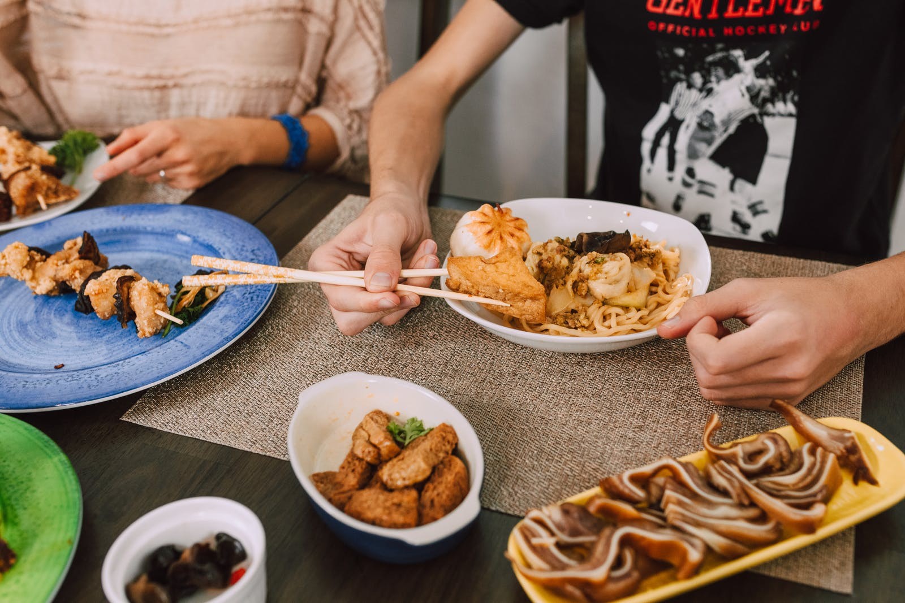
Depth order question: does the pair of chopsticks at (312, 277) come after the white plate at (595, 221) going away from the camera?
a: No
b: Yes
a

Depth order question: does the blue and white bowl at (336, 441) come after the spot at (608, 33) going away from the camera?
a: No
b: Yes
a

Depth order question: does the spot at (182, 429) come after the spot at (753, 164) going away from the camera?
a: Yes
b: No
b

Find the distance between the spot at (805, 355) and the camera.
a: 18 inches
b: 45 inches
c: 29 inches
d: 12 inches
a

